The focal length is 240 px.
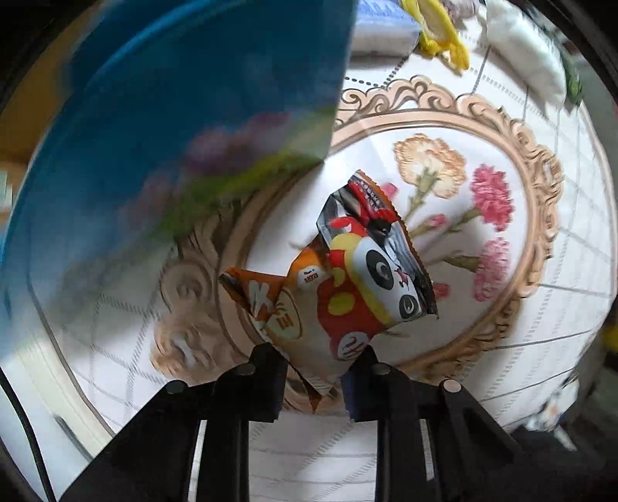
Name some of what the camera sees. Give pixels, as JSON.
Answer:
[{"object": "blue plastic bin", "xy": [185, 128]}]

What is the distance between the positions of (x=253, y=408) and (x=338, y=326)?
1.53 inches

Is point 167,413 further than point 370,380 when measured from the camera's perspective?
No

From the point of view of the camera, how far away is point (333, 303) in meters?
0.07

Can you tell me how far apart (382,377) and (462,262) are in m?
0.10

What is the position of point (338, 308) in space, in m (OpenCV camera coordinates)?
(0.009, 0.016, 0.074)

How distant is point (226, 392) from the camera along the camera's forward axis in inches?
2.55

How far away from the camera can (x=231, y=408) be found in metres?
0.06

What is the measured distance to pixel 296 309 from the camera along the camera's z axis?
0.08 meters

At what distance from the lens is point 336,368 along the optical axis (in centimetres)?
8.1

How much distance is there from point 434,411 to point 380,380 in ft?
0.08

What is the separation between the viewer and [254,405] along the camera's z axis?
6.2 centimetres

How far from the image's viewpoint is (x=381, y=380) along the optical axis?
71 millimetres

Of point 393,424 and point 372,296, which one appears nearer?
point 393,424

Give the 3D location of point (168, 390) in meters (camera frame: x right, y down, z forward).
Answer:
(-0.049, 0.046, 0.063)

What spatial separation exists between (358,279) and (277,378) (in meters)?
0.04

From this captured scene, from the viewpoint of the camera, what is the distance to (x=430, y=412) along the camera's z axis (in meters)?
0.06
